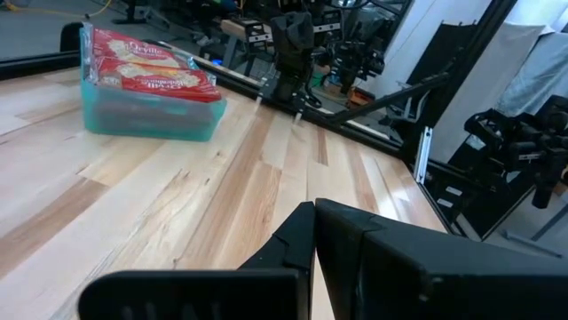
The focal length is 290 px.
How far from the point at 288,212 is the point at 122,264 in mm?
210

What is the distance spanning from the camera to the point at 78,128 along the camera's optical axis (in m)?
0.369

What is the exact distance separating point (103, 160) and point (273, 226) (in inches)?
8.53

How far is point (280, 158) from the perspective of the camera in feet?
1.730

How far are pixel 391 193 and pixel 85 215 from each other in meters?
0.525

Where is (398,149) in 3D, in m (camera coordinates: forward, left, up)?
(0.820, -0.322, 0.037)

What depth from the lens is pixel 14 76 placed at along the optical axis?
15.88 inches

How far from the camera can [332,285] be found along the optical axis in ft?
0.258

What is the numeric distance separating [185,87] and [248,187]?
7.12 inches

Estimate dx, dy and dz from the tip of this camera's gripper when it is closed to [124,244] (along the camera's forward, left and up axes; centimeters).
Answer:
(14.5, 15.4, -5.3)

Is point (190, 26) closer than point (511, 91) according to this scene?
No

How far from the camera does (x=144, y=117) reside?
1.290 ft

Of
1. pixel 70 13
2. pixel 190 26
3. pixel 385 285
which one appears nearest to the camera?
pixel 385 285

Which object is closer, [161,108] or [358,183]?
[161,108]

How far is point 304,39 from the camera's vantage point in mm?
559

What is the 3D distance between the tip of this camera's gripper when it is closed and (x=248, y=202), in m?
0.275

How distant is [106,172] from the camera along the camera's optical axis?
321 millimetres

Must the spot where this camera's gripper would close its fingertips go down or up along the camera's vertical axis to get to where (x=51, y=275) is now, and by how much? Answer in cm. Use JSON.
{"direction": "down", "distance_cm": 6.4}

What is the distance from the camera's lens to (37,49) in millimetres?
2385

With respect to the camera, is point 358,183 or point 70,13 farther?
point 70,13

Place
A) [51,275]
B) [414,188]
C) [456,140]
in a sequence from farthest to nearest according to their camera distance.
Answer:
[456,140] → [414,188] → [51,275]

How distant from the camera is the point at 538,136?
73.2cm

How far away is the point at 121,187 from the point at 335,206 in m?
0.293

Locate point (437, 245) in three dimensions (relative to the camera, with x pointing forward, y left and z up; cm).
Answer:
(5.5, -2.9, -1.6)

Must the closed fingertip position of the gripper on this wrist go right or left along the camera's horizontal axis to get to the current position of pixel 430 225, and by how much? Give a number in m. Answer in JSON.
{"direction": "right", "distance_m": 0.260}

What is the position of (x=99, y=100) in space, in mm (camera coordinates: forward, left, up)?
(352, 231, 78)

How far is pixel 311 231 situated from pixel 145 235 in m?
0.243
